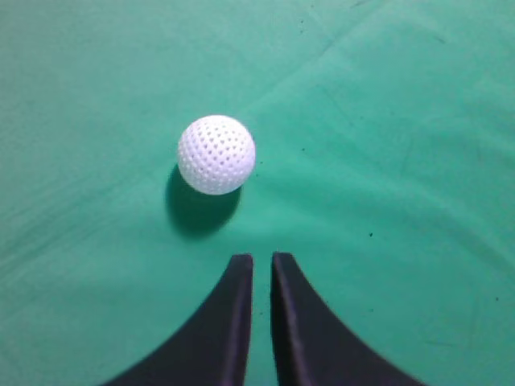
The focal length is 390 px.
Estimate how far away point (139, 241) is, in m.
0.205
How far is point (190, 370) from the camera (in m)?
0.063
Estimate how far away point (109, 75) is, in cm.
21.3
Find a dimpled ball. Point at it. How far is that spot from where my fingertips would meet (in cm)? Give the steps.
Where the fingertips would meet: at (264, 283), depth ≈ 12.0 cm
Dimpled ball: at (217, 148), depth ≈ 17.6 cm
Forward = object depth − fingertip depth = 17.6 − 12.0 = 5.6 cm
Right of the fingertips ≈ -2.0 cm
Down from the fingertips ≈ -4.6 cm
Straight-line distance = √(forward² + right² + down²) = √(5.6² + (-2.0)² + (-4.6)²) = 7.5 cm
